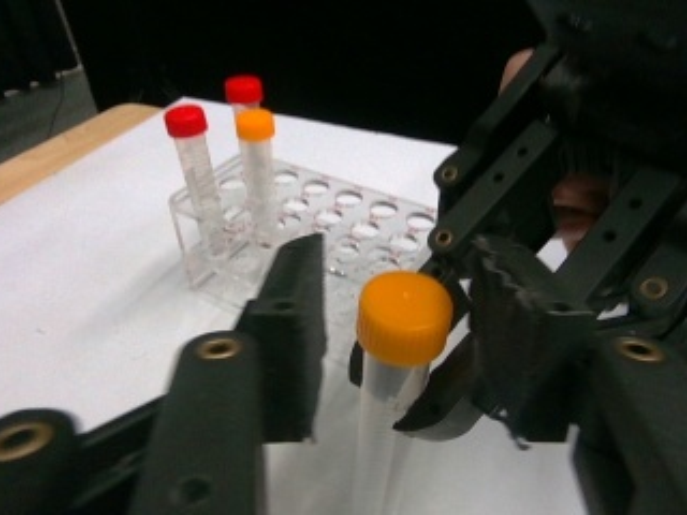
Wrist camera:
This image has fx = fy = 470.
From the camera's viewpoint, the closer of the spot at 245,466 and the spot at 267,359 is the spot at 245,466.
In the comparison between the spot at 224,31 and the spot at 589,108, the closer to the camera is the spot at 589,108.
In camera coordinates, the spot at 479,260 has a depth of 0.091 m.
Looking at the spot at 335,155 and the spot at 533,410, the camera sits closer to the spot at 533,410.
